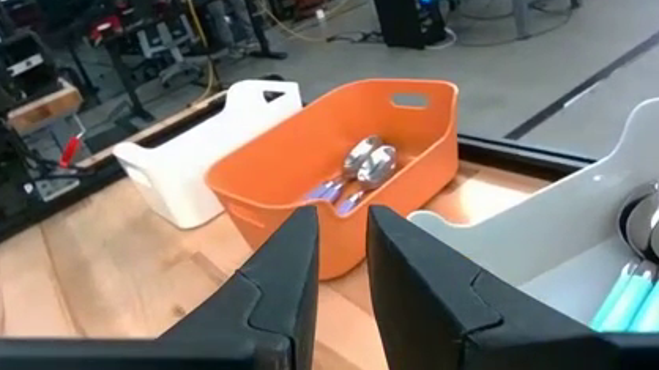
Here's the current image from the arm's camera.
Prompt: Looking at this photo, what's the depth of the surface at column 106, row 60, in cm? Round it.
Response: approximately 403 cm

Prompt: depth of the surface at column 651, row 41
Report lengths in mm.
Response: approximately 2575 mm

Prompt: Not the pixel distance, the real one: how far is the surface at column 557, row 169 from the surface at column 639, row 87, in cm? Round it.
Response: approximately 221 cm

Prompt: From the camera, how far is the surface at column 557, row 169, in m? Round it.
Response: approximately 0.40 m

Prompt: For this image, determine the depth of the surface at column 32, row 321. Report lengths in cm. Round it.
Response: approximately 45 cm

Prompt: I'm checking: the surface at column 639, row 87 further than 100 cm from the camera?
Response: yep

